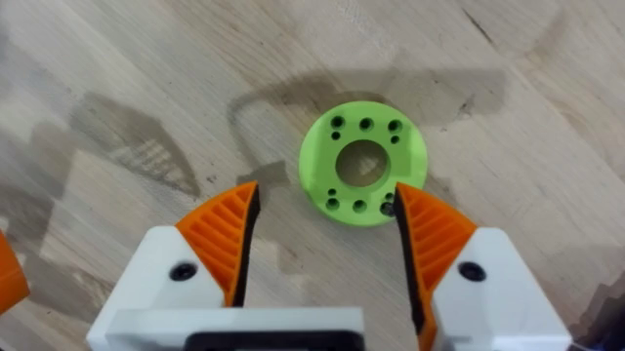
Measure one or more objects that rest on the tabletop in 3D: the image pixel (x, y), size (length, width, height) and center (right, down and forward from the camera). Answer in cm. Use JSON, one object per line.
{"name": "green round plastic disc", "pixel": [345, 124], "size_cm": [8.6, 8.3, 2.1], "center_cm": [3.4, -1.0, 25.7]}

